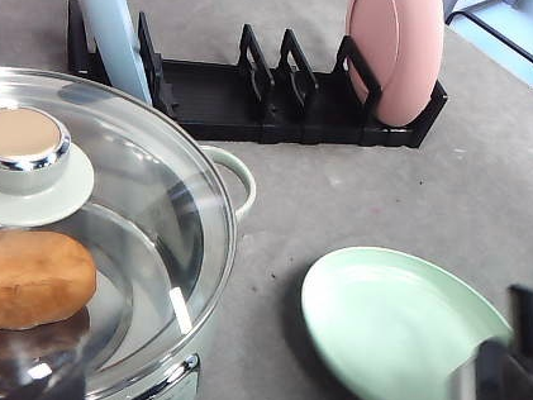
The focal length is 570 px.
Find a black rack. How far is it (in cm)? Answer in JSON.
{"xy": [243, 101], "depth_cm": 66.8}
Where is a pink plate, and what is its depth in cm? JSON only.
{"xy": [395, 0], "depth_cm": 58.5}
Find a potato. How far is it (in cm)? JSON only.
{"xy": [15, 280], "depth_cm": 33.8}
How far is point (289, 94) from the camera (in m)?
0.684
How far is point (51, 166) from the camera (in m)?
0.280
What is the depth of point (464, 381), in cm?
12.1
